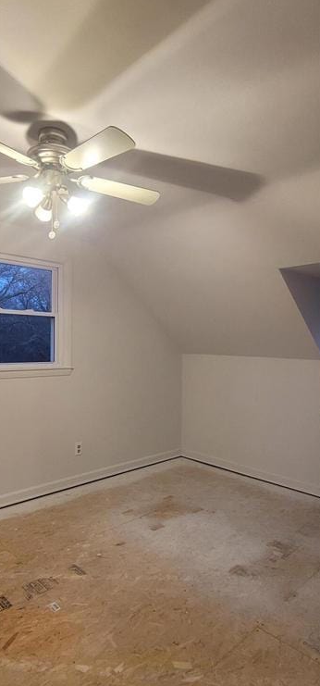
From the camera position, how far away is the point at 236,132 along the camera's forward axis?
1930mm

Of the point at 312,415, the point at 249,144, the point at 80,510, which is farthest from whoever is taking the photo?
the point at 312,415

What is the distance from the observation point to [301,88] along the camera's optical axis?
5.27 feet

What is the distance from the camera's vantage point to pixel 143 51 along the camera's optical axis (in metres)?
1.47

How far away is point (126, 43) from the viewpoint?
143 centimetres

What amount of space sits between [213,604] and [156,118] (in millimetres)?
2555

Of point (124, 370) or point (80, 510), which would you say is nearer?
point (80, 510)

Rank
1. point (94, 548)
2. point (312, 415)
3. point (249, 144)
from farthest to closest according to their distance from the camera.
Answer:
point (312, 415) → point (94, 548) → point (249, 144)

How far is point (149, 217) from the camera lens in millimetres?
3086

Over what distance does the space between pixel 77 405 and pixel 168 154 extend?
8.23 ft

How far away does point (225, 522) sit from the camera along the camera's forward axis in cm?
314

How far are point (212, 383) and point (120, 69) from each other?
359cm

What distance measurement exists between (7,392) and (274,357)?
267 cm

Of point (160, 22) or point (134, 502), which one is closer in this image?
point (160, 22)

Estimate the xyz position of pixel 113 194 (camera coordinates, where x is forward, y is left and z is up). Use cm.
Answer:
(209, 25, 78)

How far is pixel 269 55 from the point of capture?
1.47 m

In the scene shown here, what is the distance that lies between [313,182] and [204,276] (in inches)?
56.4

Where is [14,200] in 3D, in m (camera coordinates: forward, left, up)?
(2.93, 1.11, 1.07)

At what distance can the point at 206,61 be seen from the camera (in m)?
1.51

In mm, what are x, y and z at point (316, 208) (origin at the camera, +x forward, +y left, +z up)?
(2434, -943, 804)

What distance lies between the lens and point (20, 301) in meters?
3.52

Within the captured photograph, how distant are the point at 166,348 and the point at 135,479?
158 centimetres

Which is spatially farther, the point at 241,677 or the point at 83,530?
the point at 83,530
